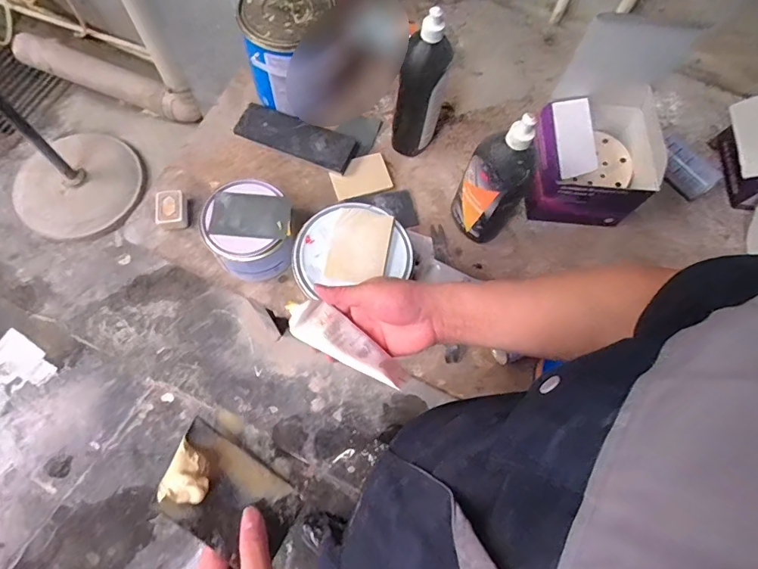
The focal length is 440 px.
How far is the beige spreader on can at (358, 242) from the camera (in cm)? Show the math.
Endpoints: (366, 209), (351, 284)
Physical size ≈ 9.9 cm
Apparent size = √((366 − 351)² + (284 − 209)²) = 76 px
Depth = focal length × physical size ÷ apparent size = 440 × 9.9 ÷ 76 = 57.3 cm
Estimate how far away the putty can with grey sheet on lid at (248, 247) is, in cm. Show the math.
Endpoints: (246, 179), (246, 280)
Physical size ≈ 15.5 cm
Apparent size = 280 − 179 = 101 px
Depth = focal length × physical size ÷ apparent size = 440 × 15.5 ÷ 101 = 67.5 cm
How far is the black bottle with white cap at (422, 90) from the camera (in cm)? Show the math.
Endpoints: (439, 6), (404, 155)
Physical size ≈ 24.0 cm
Apparent size = √((439 − 404)² + (155 − 6)²) = 153 px
Depth = focal length × physical size ÷ apparent size = 440 × 24.0 ÷ 153 = 69.0 cm
